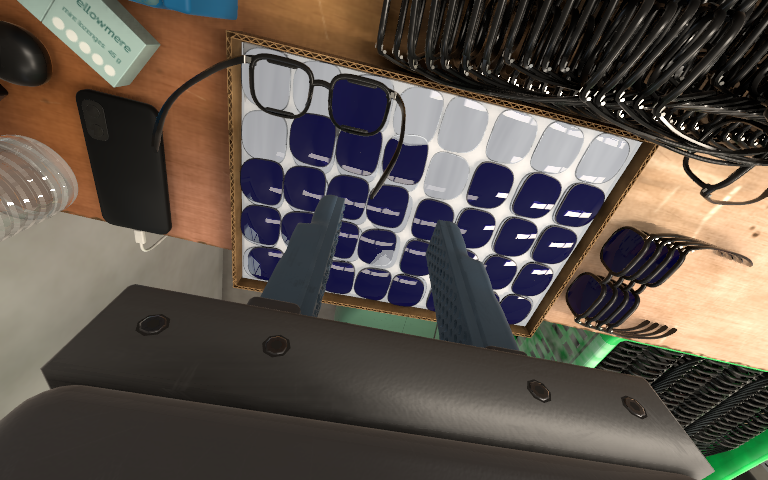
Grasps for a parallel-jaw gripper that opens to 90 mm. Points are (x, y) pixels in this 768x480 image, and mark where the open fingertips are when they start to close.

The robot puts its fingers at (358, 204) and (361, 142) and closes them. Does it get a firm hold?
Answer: Yes

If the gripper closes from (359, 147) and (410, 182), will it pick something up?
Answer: Yes

